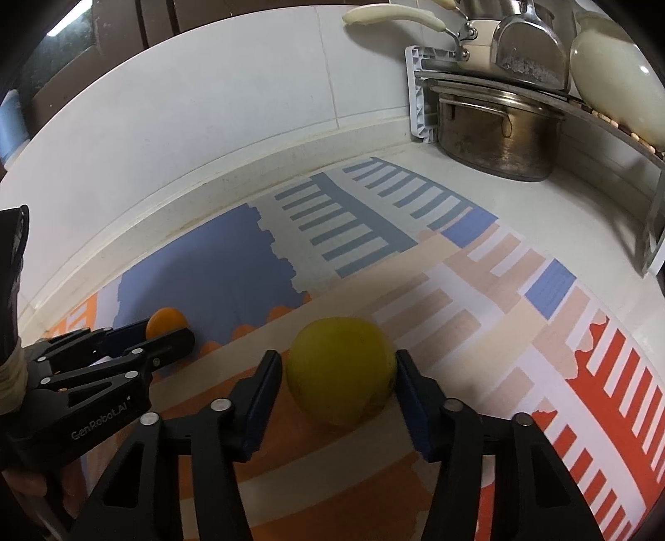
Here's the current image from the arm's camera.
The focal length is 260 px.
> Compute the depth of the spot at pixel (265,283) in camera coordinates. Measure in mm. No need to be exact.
187 millimeters.
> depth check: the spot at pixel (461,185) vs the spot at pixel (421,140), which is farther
The spot at pixel (421,140).
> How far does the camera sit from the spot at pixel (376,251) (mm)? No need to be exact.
192 millimeters.
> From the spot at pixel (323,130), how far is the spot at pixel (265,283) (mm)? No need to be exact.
243 millimeters.
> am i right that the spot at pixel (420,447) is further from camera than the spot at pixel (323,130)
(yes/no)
No.
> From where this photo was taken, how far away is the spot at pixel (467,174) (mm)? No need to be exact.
268 millimeters.
